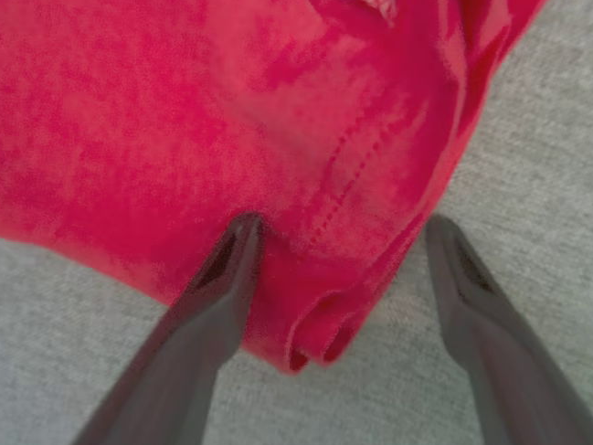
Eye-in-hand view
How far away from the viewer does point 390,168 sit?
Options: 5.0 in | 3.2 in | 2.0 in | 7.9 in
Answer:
3.2 in
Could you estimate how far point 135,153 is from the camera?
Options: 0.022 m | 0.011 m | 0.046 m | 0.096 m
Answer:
0.096 m
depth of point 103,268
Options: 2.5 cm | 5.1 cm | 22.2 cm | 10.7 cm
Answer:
10.7 cm
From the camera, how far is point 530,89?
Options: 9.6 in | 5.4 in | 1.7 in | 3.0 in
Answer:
3.0 in
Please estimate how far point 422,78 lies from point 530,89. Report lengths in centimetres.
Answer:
1.9 cm.
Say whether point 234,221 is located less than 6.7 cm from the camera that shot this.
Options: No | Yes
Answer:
No
